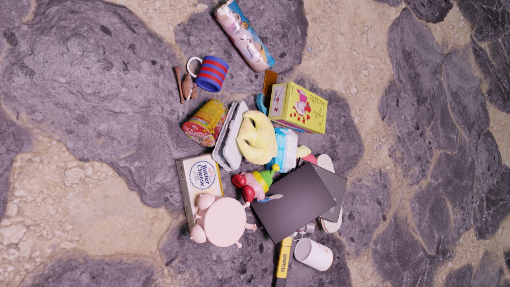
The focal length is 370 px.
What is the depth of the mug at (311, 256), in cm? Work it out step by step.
Edges: (295, 245), (332, 263)
Actual span ≈ 13.6 cm
Apparent span = √((332 − 295)² + (263 − 245)²) = 41 px
Distance from the camera = focal length × actual span / apparent span = 370 × 13.6 / 41 = 122.7 cm
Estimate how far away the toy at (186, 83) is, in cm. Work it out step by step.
Edges: (175, 67), (183, 103)
Actual span ≈ 10.4 cm
Apparent span = √((183 − 175)² + (103 − 67)²) = 37 px
Distance from the camera = focal length × actual span / apparent span = 370 × 10.4 / 37 = 104.0 cm
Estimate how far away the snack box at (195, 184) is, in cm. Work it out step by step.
Edges: (176, 160), (190, 230)
Actual span ≈ 19.8 cm
Apparent span = √((190 − 176)² + (230 − 160)²) = 71 px
Distance from the camera = focal length × actual span / apparent span = 370 × 19.8 / 71 = 103.2 cm
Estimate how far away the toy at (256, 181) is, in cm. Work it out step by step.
Edges: (231, 181), (279, 169)
Actual span ≈ 14.8 cm
Apparent span = √((279 − 231)² + (181 − 169)²) = 49 px
Distance from the camera = focal length × actual span / apparent span = 370 × 14.8 / 49 = 111.8 cm
